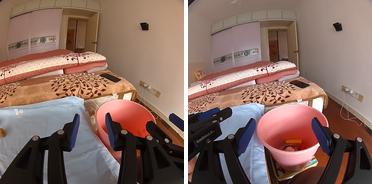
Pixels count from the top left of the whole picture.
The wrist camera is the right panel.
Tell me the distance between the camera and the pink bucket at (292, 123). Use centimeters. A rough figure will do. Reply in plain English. Close to 37 centimetres.
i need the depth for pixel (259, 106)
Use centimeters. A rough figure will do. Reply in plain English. Maybe 42 centimetres.
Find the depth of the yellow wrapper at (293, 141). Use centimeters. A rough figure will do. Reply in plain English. 37 centimetres, roughly.
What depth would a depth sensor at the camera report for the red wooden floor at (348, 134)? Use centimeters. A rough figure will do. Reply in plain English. 62 centimetres.
